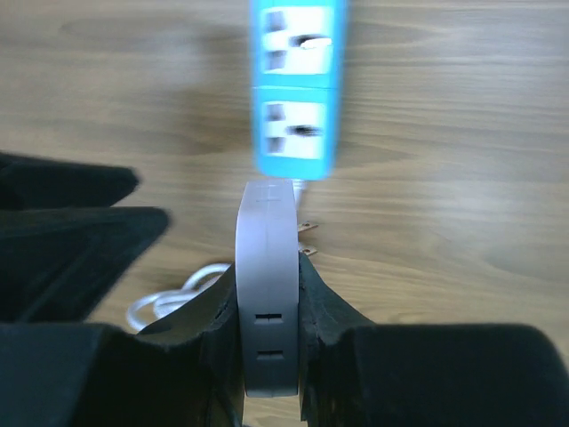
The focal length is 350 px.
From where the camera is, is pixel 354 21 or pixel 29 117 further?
pixel 29 117

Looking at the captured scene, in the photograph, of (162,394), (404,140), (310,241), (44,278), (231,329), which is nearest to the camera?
(162,394)

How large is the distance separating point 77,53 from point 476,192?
0.30 meters

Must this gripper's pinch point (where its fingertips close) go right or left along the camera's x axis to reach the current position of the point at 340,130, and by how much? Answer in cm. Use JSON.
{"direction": "right", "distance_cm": 4.1}

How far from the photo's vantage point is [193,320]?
8.1 centimetres

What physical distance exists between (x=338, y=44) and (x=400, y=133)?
0.235ft

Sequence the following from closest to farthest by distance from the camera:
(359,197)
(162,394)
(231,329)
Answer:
1. (162,394)
2. (231,329)
3. (359,197)

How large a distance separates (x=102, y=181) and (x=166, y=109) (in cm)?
8.3

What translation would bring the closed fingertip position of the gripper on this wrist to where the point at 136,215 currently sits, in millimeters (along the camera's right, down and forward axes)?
(-65, -19, 14)

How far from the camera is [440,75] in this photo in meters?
0.21

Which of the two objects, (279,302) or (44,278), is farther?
(44,278)

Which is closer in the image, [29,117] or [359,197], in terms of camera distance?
[359,197]

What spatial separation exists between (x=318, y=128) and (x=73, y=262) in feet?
0.47

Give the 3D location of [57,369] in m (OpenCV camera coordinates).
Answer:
(-0.022, 0.015, 0.033)

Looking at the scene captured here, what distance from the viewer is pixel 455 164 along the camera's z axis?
226 mm

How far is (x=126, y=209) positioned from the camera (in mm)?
164

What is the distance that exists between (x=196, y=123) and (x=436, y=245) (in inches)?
7.66

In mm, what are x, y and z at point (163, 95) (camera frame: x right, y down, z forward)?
(-89, -87, 252)

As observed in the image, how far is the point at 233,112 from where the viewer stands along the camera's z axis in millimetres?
246

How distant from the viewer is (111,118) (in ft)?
0.88

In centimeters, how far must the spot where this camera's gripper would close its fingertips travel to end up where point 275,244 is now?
5.2

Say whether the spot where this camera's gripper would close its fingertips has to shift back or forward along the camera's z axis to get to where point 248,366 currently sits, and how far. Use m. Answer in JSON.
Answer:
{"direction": "back", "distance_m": 0.045}

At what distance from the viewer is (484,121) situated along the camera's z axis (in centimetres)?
21.2

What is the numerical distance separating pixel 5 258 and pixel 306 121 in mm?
156

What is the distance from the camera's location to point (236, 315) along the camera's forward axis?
102mm

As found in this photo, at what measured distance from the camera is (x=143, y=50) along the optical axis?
242 millimetres

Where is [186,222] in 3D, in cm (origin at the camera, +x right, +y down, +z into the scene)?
(-8.3, 0.6, 29.2)
